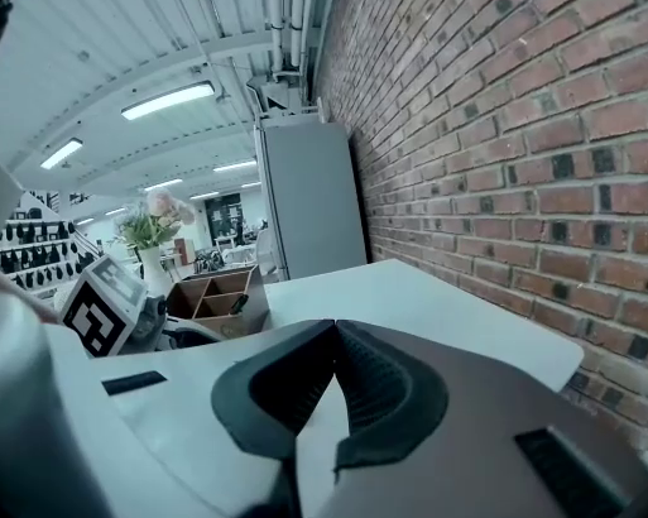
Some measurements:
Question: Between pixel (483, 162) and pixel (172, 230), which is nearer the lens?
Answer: pixel (483, 162)

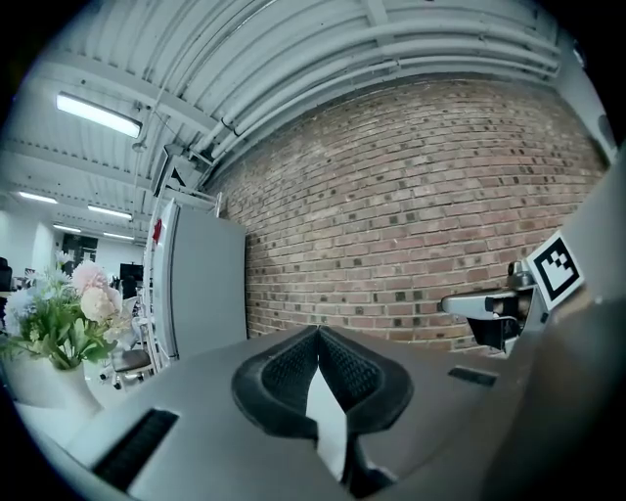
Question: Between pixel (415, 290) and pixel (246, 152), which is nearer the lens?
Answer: pixel (415, 290)

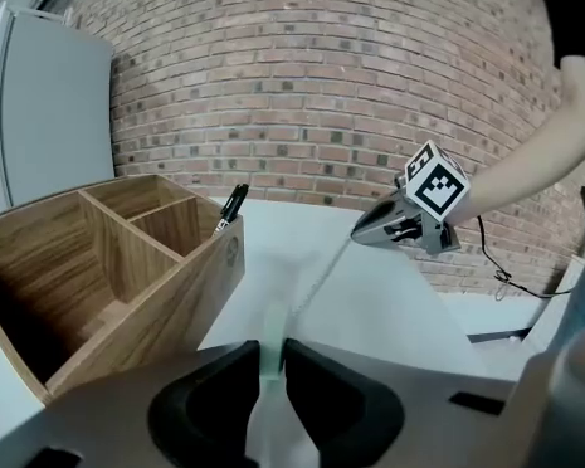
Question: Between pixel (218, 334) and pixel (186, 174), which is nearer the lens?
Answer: pixel (218, 334)

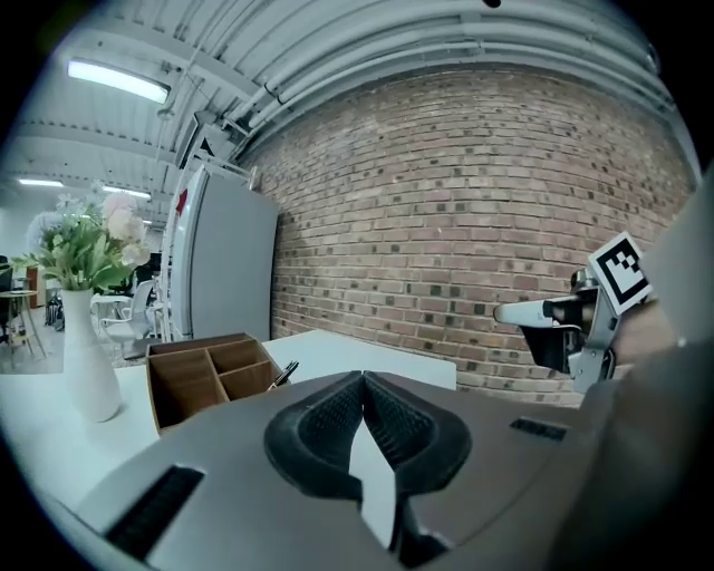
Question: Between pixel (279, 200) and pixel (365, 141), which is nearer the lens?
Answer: pixel (365, 141)

